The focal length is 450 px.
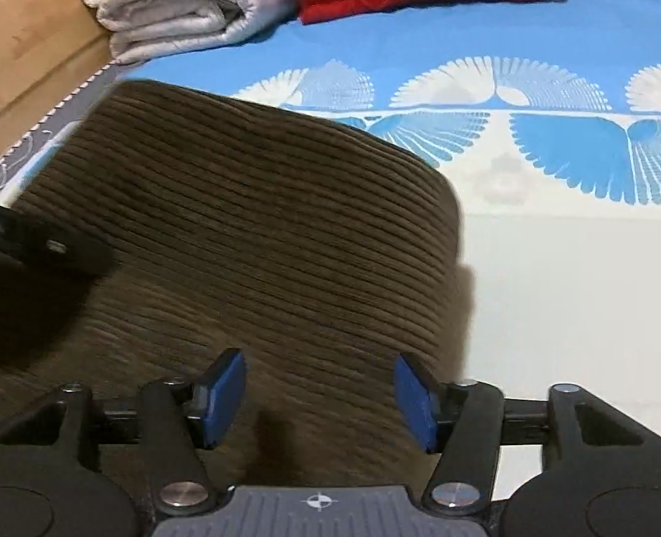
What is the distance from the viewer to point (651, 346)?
26.5 centimetres

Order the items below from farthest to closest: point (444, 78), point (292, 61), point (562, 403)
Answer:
point (292, 61), point (444, 78), point (562, 403)

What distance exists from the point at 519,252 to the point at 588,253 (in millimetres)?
61

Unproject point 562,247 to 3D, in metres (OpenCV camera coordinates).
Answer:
(0.194, -0.016, 0.353)

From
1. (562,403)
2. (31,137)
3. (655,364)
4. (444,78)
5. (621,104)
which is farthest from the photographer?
(31,137)

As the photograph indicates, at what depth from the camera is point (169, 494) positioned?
0.057 meters

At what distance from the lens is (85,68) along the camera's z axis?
3.625 feet

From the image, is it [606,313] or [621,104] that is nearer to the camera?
[606,313]

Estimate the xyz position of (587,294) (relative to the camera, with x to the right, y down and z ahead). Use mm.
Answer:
(196, 21, 314)

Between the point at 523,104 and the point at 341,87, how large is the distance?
27.5 centimetres

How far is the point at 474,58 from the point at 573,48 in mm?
165

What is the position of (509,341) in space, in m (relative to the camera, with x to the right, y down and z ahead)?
(0.127, 0.052, 0.309)

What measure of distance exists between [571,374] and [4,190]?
104.1 cm

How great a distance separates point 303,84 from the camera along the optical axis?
70.2cm

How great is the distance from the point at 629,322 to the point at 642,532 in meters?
0.299

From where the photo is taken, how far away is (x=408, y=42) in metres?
0.718

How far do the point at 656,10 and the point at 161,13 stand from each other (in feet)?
3.723

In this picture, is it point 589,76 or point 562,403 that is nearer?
point 562,403

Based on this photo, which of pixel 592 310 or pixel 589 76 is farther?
pixel 589 76

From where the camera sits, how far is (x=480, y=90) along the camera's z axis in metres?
0.560

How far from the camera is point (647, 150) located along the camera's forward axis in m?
0.402

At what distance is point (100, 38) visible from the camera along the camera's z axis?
44.29 inches

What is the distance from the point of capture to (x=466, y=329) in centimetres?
32.6
